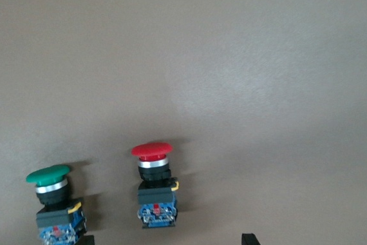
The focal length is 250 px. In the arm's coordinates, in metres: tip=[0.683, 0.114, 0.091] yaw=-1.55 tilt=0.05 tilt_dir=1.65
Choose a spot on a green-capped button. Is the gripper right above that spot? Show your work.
Green-capped button: pixel (54, 205)
Spot straight below the gripper: (177, 197)
Offset right in the image ≈ -0.119 m
Offset up in the image ≈ -0.005 m
Image right, in the arm's axes = (cos(yaw), sin(yaw)) = (cos(-1.55), sin(-1.55)) = (0.021, -1.000)
Image up, in the arm's axes = (-sin(yaw), cos(yaw)) = (1.000, 0.021)
Move = offset right * image right + offset up * image up = -0.119 * (0.021, -1.000) + (-0.005) * (1.000, 0.021) = (-0.007, 0.119) m
Goal = tip + move = (0.683, 0.114) + (-0.007, 0.119) = (0.676, 0.233) m
Distance to move = sqrt((-0.007)^2 + 0.119^2) = 0.119 m
Lined up (within 0.02 m)? 0.119 >= 0.02, so no
